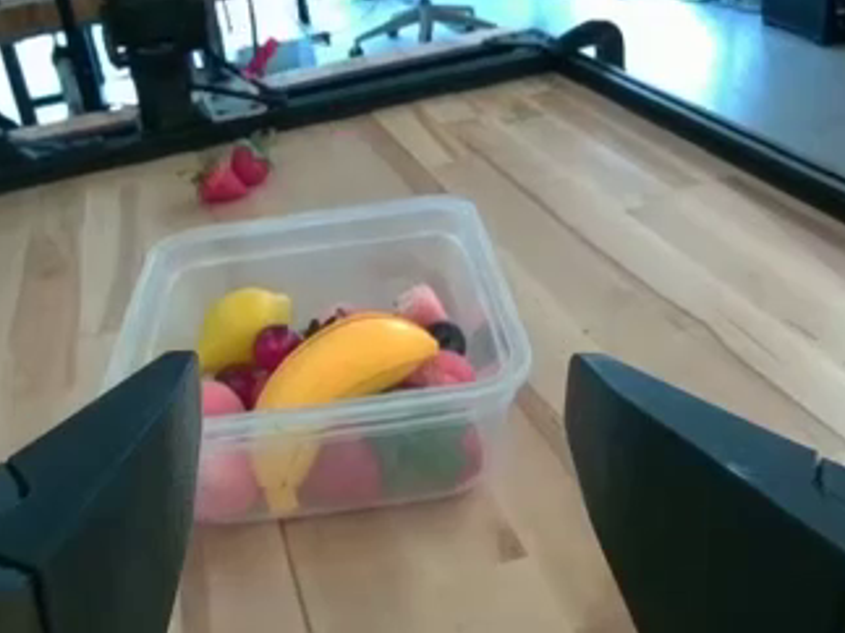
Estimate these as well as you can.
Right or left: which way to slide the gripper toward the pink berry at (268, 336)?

left

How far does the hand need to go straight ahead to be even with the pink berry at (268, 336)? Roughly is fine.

about 27 cm

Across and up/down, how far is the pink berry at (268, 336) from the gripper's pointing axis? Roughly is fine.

left by 4 cm and down by 13 cm

